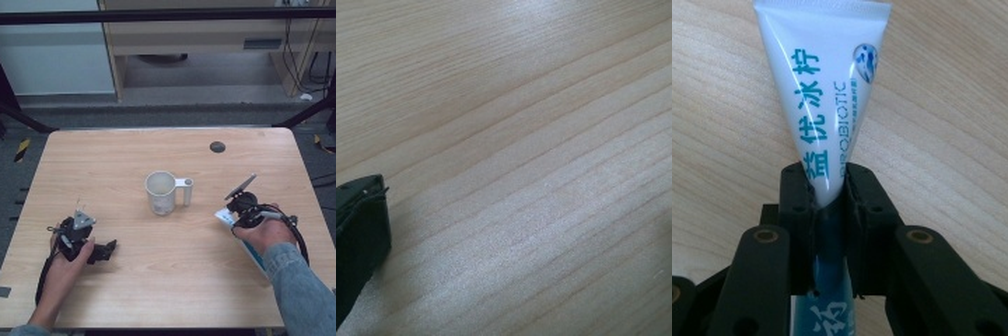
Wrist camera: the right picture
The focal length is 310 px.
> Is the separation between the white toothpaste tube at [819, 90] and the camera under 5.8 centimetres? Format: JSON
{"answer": false}
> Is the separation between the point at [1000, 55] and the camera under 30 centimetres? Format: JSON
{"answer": true}
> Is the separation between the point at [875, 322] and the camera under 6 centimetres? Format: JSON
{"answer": false}
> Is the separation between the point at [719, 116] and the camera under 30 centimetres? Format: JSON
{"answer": true}
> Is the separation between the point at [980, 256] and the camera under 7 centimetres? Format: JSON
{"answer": false}
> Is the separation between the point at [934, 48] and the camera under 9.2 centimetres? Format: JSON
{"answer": false}
